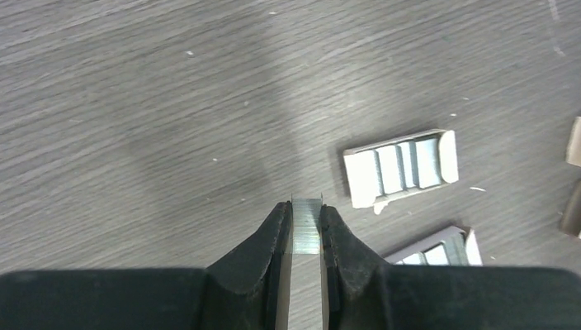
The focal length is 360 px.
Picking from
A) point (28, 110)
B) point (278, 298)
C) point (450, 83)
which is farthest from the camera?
point (450, 83)

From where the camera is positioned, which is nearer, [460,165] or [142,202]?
[142,202]

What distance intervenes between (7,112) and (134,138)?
5.4 centimetres

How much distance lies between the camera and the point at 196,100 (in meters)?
0.179

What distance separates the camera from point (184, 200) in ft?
0.618

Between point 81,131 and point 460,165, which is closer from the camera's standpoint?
point 81,131

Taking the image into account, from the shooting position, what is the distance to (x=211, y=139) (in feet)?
0.604

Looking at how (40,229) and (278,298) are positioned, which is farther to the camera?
(40,229)

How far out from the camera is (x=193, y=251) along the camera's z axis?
0.195 meters

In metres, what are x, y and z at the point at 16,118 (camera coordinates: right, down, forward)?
(-0.125, -0.021, 0.169)

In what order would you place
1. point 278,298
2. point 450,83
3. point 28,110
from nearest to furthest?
point 278,298, point 28,110, point 450,83

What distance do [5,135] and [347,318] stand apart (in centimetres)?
18.7

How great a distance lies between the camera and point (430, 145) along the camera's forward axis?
192 mm

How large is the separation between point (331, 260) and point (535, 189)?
0.203 metres

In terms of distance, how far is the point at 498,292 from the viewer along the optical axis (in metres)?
0.031

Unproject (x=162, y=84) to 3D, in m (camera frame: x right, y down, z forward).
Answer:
(-0.061, -0.039, 0.175)

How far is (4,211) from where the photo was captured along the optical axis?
17.6 cm

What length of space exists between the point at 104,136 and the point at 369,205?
138mm

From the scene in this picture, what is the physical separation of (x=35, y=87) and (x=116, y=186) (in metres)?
0.056

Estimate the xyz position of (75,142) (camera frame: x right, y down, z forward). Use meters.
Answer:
(-0.102, -0.011, 0.174)

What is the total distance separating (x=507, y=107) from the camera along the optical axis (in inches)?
8.16

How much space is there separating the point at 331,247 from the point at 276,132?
4.07 inches

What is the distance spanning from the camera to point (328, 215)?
127mm
